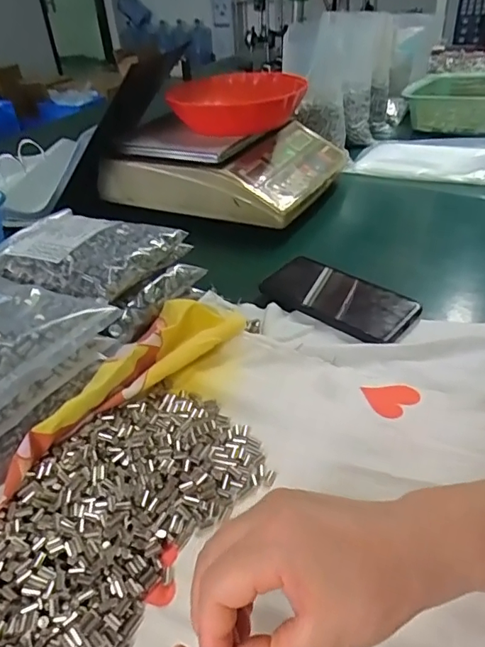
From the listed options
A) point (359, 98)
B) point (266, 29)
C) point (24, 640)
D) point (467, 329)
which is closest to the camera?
point (24, 640)

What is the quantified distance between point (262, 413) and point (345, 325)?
0.141 m

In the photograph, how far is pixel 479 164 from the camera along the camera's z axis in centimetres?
79.3

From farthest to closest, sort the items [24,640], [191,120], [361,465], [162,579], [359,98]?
1. [359,98]
2. [191,120]
3. [361,465]
4. [162,579]
5. [24,640]

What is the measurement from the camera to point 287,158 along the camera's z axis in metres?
0.745

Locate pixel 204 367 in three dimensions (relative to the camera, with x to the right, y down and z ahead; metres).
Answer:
(-0.035, 0.041, 0.461)

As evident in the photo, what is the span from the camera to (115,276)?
0.444 meters

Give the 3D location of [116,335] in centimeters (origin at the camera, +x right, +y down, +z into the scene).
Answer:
(-11.3, 1.1, 44.9)

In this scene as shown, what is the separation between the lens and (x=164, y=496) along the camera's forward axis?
34.7 centimetres

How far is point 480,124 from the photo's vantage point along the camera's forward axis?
90.9 centimetres

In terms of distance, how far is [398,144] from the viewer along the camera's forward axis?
91.0 cm

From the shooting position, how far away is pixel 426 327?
19.13 inches

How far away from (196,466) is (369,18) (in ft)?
2.872

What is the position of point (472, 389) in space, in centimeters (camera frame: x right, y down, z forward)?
(19.1, 5.5, 41.5)

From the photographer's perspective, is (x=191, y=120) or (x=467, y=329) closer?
(x=467, y=329)

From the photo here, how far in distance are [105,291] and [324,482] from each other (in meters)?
0.239

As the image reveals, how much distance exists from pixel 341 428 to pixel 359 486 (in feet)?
0.167

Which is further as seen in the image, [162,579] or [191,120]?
[191,120]

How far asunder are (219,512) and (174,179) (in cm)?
49.1

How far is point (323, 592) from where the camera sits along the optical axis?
204mm

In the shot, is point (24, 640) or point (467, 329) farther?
point (467, 329)

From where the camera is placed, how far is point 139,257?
18.48 inches

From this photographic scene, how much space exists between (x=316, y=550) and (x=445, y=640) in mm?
124
